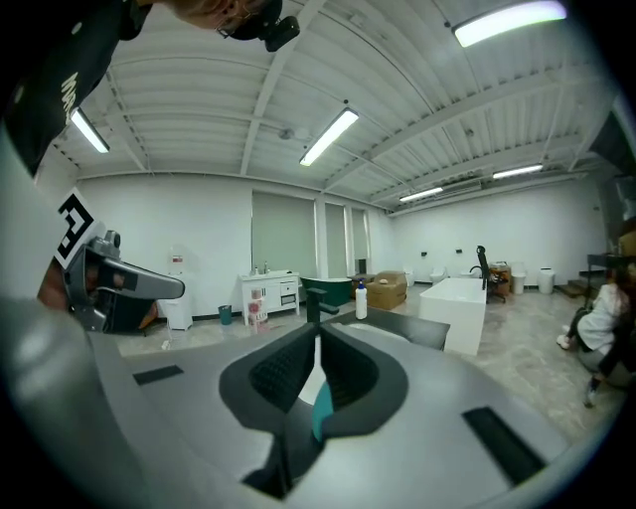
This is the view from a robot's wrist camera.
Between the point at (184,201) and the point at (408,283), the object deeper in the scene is the point at (408,283).
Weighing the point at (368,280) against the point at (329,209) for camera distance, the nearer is the point at (368,280).
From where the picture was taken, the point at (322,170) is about 2.93 m away.
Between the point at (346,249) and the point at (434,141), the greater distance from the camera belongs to the point at (346,249).
